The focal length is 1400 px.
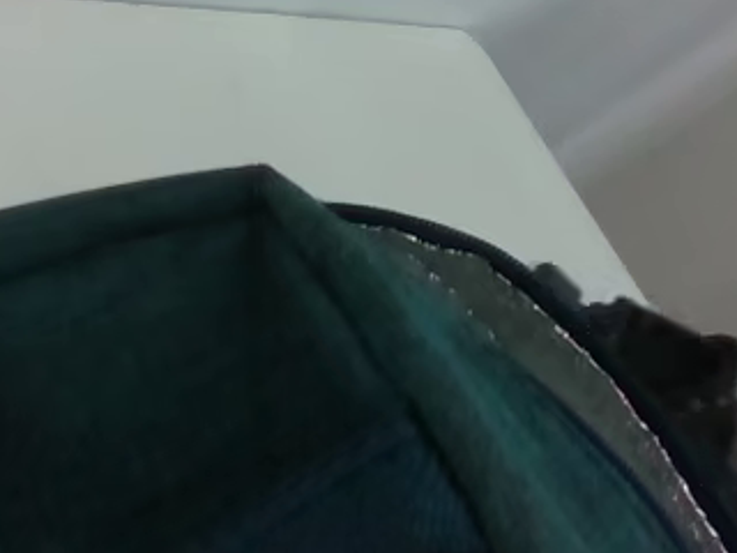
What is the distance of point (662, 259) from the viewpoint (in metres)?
1.683

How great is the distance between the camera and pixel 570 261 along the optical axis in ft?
2.910

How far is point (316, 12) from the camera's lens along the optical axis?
78.0 centimetres

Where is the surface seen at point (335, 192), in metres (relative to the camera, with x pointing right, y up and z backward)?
(-0.017, 0.043, -0.709)

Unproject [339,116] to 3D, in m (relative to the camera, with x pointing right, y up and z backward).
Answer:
(-0.015, 0.086, -0.755)

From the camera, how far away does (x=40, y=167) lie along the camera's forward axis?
21.23 inches

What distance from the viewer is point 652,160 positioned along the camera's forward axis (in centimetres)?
164.9

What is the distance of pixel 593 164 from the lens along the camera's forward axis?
62.20 inches

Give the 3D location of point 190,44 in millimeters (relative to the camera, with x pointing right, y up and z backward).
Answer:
(-86, 112, -672)

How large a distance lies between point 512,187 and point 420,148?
0.096 m

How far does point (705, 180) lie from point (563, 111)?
1.320ft

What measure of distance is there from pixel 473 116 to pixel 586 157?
66.3 cm

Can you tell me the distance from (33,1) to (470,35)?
42.5 centimetres

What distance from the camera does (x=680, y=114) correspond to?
1549 mm

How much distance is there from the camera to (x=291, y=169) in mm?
688

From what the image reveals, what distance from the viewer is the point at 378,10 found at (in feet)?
2.712

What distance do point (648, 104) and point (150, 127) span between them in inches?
35.88
